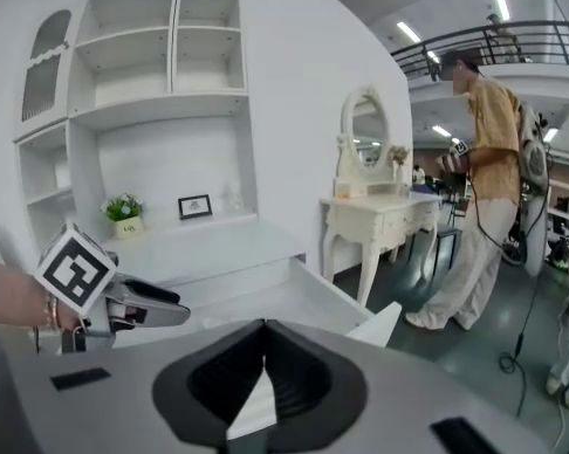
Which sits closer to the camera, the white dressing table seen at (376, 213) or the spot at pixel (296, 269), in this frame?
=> spot at pixel (296, 269)
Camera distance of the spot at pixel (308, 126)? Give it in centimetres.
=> 103.7
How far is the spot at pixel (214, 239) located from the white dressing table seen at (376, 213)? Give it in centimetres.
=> 76.9
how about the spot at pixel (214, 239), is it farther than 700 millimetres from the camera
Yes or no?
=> No
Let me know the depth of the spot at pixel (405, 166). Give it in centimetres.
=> 161.8
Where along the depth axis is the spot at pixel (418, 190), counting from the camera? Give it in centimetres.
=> 171.3
